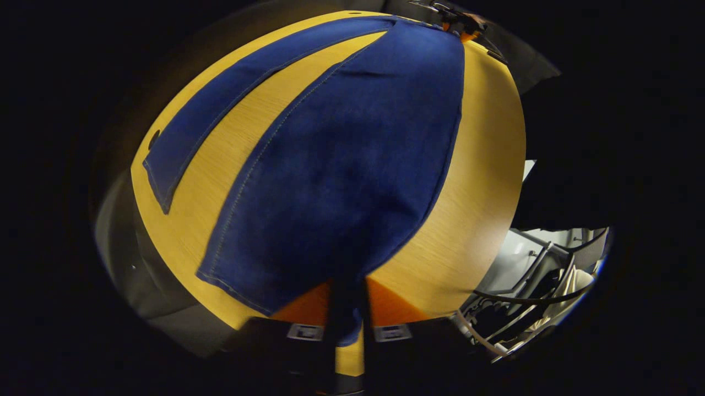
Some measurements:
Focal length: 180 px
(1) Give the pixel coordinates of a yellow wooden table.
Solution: (484,165)
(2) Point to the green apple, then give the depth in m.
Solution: This image doesn't seem to have a green apple in it.
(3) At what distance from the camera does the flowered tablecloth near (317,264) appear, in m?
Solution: No flowered tablecloth in view, so I can't say.
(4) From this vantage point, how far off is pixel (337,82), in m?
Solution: Roughly 0.148 m
